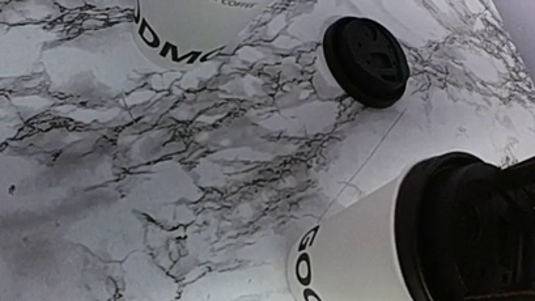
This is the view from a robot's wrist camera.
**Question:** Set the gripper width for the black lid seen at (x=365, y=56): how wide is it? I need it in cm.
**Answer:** 8.4

